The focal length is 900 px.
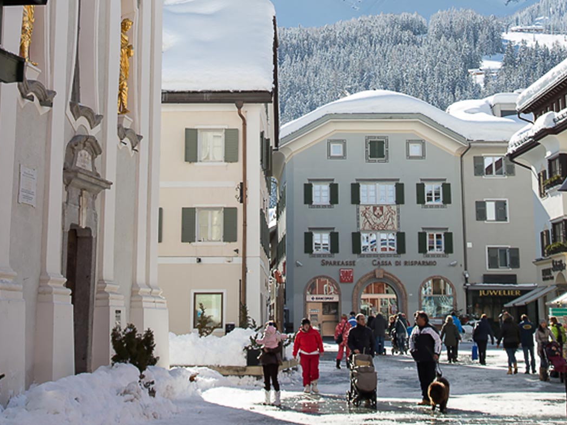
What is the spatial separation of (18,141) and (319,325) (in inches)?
1727

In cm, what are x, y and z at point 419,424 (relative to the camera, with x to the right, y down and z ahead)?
(186, 289, 1236)

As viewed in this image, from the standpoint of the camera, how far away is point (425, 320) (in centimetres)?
1513

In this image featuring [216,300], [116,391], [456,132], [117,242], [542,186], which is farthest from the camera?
[456,132]

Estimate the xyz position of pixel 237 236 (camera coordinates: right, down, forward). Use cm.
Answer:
(-154, 80, 3007)

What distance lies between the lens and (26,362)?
12.3 meters

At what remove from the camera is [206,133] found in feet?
101

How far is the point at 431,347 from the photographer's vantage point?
1478cm

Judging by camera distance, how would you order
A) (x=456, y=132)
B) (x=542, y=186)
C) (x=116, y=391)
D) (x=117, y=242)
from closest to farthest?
1. (x=116, y=391)
2. (x=117, y=242)
3. (x=542, y=186)
4. (x=456, y=132)

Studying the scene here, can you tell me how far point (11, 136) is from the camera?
11.7 meters

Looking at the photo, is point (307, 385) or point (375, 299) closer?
point (307, 385)

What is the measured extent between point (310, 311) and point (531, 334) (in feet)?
106

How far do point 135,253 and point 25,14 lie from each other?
6.85 metres

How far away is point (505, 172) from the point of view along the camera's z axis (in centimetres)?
5566

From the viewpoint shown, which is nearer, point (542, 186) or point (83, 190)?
point (83, 190)

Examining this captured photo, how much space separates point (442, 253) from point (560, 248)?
13446mm

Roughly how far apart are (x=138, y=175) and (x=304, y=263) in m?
36.7

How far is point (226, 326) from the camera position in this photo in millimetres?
28226

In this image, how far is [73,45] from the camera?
48.4 feet

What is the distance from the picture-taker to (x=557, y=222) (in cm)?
4194

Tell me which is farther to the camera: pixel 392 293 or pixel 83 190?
pixel 392 293

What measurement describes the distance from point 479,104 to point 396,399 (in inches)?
2397

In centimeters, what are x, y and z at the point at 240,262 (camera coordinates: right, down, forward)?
(-141, 165, 2990)
